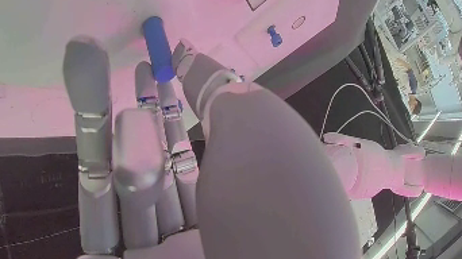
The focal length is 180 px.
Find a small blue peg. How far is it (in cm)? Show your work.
Pixel: (158, 47)
Endpoints: (150, 16), (166, 82)
Apparent size = sqrt((166 - 150)**2 + (82 - 16)**2) = 68 px
Real size ~ 4.3 cm
Distance from the camera = focal length * real size / apparent size = 180 * 4.3 / 68 = 11.4 cm
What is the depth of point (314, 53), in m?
0.389
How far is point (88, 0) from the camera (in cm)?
8.9
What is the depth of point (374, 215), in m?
0.885
